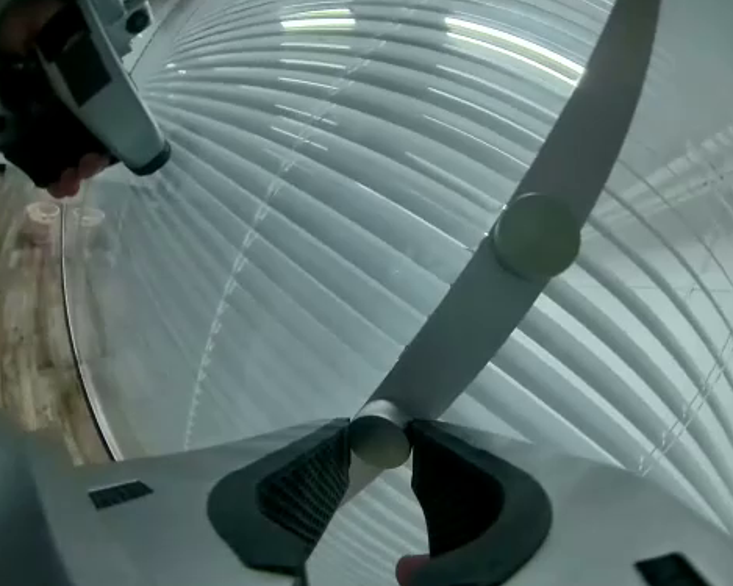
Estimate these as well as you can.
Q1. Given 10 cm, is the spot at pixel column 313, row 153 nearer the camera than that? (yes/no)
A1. no

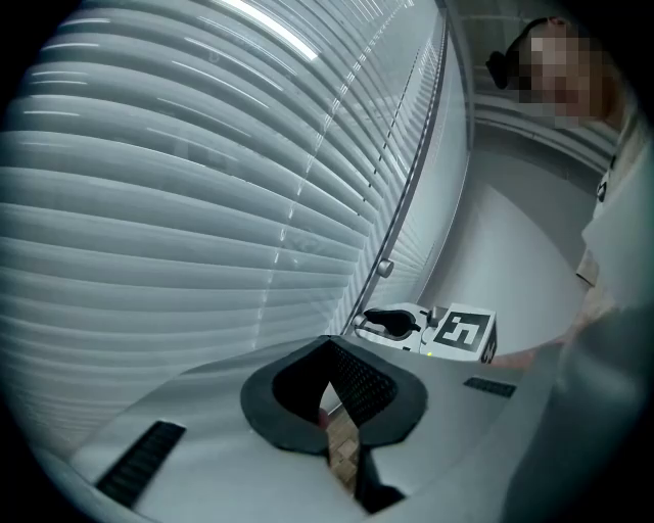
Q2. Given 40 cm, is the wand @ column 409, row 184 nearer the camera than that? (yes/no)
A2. yes

